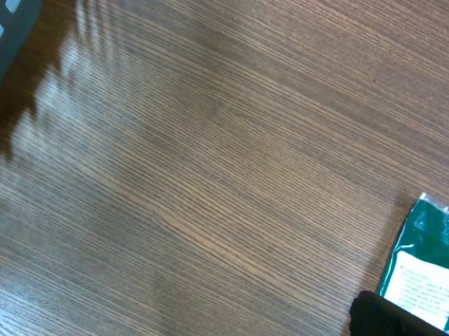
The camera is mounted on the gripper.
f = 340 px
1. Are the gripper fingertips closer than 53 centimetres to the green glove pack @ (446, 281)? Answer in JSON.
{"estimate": true}
